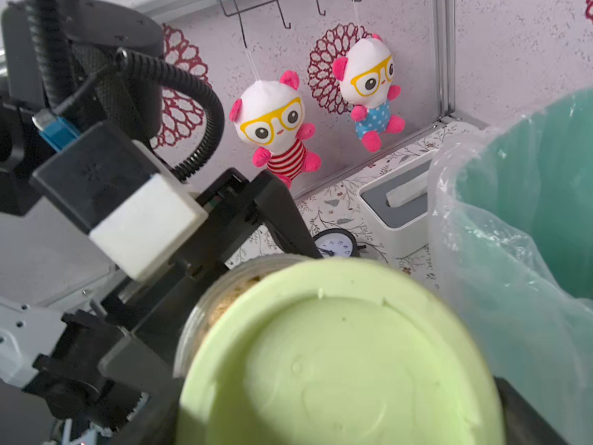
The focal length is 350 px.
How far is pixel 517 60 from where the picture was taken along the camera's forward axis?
1.927ft

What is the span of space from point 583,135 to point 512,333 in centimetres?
20.1

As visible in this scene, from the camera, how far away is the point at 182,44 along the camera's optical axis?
59.0 cm

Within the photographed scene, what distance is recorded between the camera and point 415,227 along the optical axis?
0.50 metres

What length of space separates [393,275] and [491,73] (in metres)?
0.75

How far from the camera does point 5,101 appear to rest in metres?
0.21

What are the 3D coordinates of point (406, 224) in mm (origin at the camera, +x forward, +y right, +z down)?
(498, 165, 1)

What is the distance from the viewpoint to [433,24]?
70.5 centimetres

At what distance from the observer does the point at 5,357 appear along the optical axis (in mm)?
375

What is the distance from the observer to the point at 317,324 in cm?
8.1

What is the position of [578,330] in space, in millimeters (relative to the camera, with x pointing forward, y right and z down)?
(144, 127, 45)

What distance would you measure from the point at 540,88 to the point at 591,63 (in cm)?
9.8

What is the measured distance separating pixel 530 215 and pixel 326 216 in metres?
0.41

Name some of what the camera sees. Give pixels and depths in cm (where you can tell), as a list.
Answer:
- clear plastic bag (544, 329)
- pale green lid (336, 399): 8.0 cm

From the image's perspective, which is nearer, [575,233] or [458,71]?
[575,233]

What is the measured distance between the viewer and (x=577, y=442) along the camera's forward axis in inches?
6.94

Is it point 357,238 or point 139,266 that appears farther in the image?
point 357,238

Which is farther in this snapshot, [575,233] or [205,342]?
[575,233]
